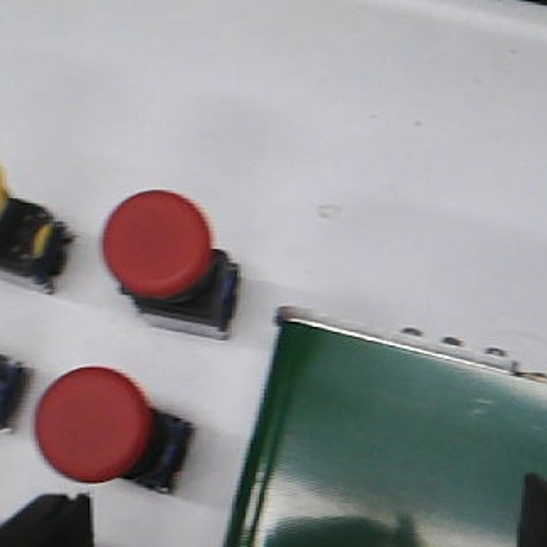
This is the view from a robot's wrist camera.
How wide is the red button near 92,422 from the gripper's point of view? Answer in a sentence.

The real width of the red button near 92,422 is roughly 37 millimeters.

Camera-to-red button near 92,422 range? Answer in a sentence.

In camera coordinates, the red button near 92,422 has a depth of 268 millimeters.

